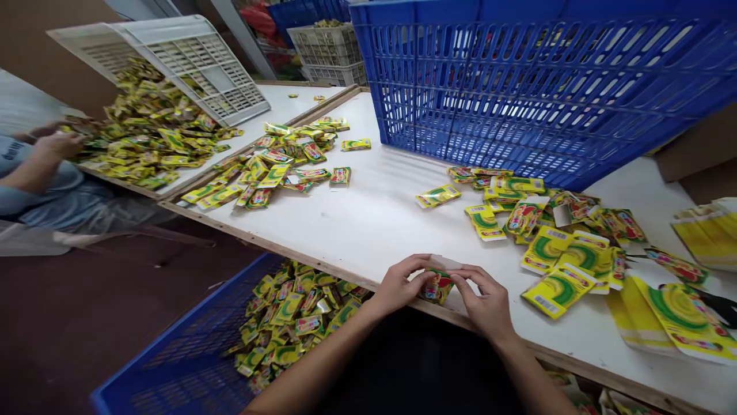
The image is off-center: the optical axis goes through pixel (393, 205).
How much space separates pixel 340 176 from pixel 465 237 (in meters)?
0.423

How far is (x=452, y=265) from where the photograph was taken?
321mm

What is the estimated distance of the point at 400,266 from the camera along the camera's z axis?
307 millimetres

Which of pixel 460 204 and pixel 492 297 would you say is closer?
pixel 492 297

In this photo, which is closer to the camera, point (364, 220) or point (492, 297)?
point (492, 297)

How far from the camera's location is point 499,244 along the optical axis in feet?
1.368

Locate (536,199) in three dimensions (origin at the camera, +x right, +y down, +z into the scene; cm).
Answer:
(31.0, -1.7, 39.7)

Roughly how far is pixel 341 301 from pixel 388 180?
0.542 m

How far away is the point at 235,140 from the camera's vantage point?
32.45 inches

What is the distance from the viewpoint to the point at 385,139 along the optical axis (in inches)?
26.59

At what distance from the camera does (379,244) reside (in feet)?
1.467

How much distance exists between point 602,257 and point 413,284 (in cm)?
37.3

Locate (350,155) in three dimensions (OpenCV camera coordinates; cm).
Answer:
(-15.8, -24.5, 66.9)

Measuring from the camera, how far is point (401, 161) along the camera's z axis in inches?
24.49

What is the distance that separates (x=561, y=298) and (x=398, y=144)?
2.190 feet

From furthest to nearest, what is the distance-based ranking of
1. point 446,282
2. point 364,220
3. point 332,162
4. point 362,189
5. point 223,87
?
point 223,87, point 332,162, point 362,189, point 364,220, point 446,282

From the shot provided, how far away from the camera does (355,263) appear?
0.415m

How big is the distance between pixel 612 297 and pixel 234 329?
1255 millimetres

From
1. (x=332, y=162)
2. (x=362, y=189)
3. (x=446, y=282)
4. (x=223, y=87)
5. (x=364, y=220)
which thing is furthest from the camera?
(x=223, y=87)

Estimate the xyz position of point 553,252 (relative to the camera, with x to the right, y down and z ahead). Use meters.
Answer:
(0.323, 0.124, 0.369)

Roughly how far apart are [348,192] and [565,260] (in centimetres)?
55.3

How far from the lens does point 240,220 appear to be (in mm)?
528

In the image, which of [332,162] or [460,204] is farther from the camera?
[332,162]
